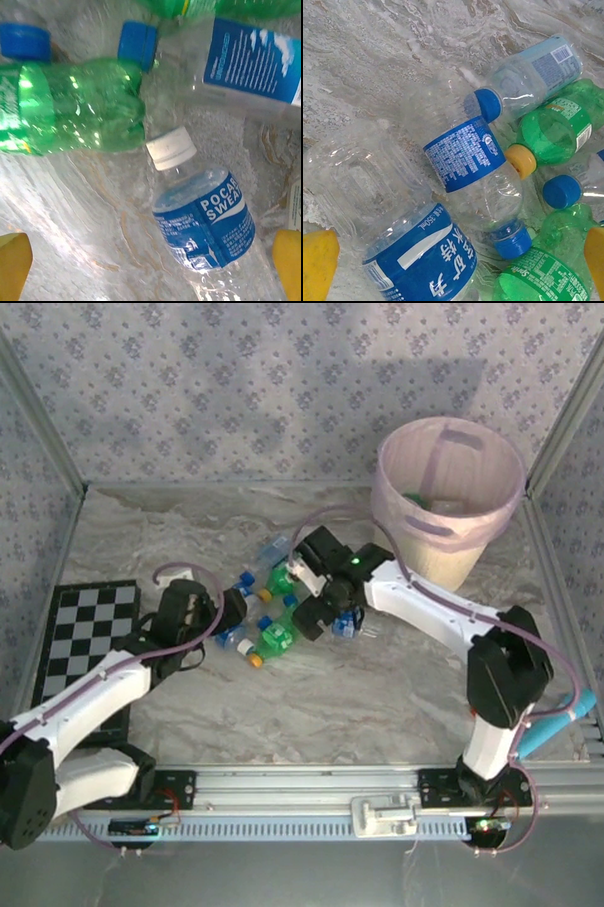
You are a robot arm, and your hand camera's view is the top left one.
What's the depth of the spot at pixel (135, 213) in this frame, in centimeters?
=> 20.6 centimeters
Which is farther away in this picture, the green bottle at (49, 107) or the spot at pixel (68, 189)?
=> the spot at pixel (68, 189)
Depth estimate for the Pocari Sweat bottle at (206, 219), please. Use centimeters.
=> 14.7 centimeters
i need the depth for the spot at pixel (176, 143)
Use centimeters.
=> 15.9 centimeters
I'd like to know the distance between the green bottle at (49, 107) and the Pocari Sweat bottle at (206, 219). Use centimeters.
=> 11.2 centimeters
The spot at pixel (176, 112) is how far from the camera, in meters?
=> 0.201 meters
